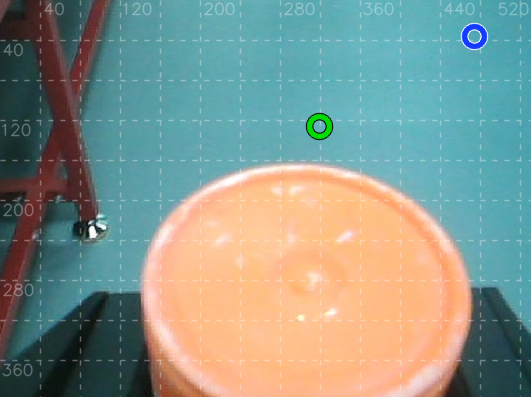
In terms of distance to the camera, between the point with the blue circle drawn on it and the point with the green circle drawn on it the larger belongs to the point with the blue circle drawn on it.
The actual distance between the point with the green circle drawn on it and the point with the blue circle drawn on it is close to 0.71 metres.
